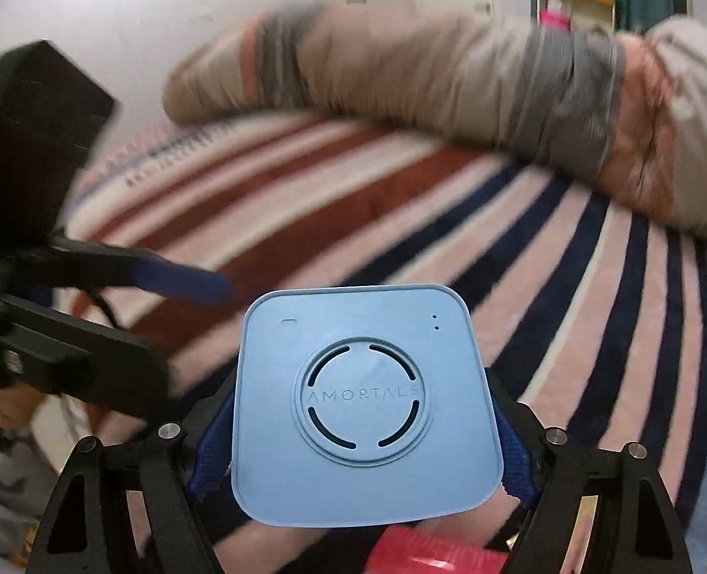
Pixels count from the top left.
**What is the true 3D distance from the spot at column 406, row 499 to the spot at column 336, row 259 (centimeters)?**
Approx. 22.8 cm.

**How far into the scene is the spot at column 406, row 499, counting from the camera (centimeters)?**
Approx. 7.1 cm.

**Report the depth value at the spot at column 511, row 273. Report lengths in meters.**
Approx. 0.256 m.

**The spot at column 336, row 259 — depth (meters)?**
Approx. 0.282 m.

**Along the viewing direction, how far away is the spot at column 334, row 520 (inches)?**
Approx. 2.7 in.

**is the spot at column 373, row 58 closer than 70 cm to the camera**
Yes.

